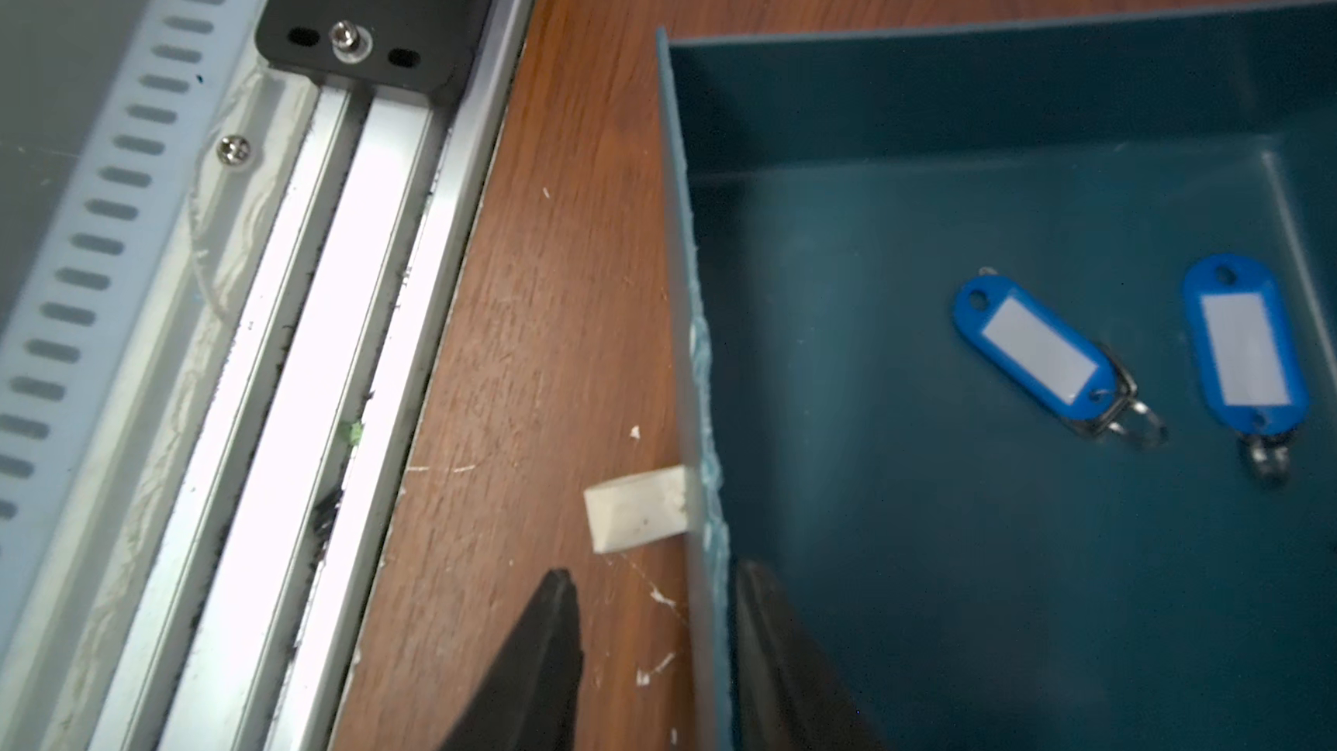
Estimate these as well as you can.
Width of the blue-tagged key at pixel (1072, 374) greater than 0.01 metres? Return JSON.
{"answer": true}
